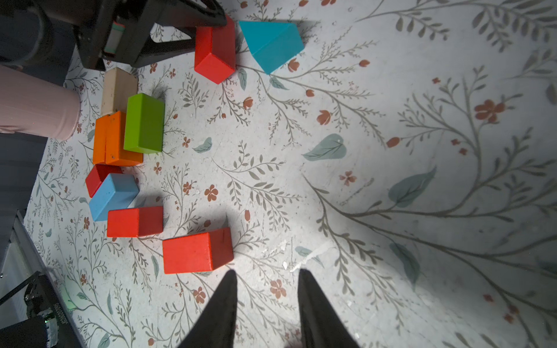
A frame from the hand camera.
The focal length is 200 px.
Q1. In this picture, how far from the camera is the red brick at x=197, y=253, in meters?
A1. 0.166 m

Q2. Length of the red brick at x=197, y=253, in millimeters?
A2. 65 mm

